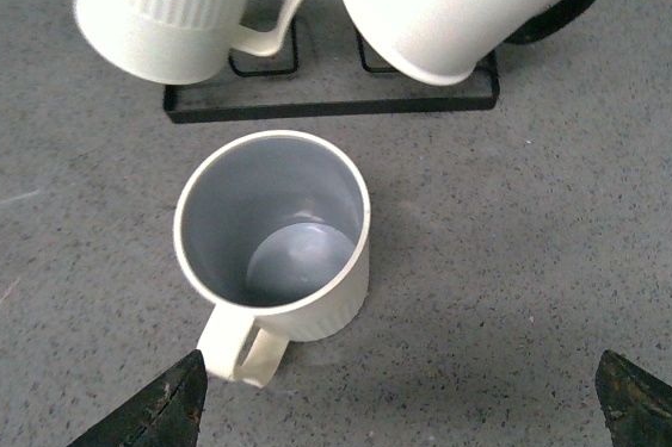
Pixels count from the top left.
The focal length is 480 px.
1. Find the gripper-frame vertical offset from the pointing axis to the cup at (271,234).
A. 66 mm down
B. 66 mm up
A.
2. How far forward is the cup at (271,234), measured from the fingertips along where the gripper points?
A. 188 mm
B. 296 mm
A.
